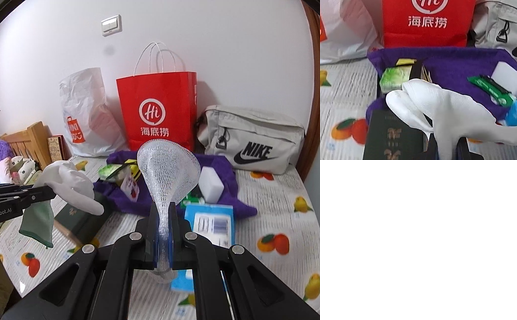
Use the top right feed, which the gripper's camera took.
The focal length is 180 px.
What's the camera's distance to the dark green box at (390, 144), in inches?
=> 8.7 in
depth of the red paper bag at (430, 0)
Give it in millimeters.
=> 400 mm
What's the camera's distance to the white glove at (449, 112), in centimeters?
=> 12.0 cm
